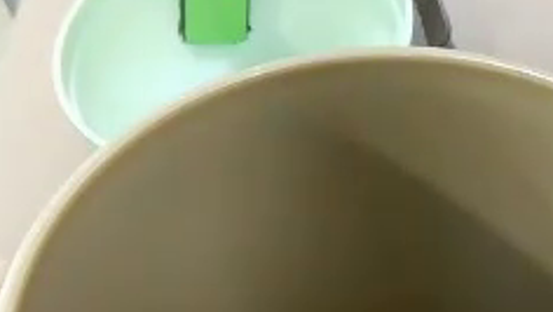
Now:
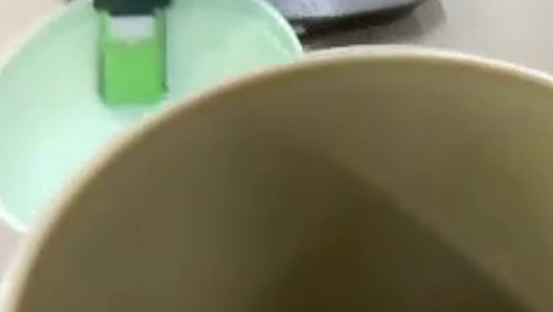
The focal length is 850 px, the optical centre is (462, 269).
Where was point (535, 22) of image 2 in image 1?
[540, 63]
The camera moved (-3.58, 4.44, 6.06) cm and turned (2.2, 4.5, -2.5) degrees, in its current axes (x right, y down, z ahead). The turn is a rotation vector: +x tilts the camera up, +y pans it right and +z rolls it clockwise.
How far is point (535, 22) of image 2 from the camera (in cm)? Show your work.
In image 1: (540, 63)
Lens distortion: too large to triangulate
Depth by eye ~ 59.1 cm
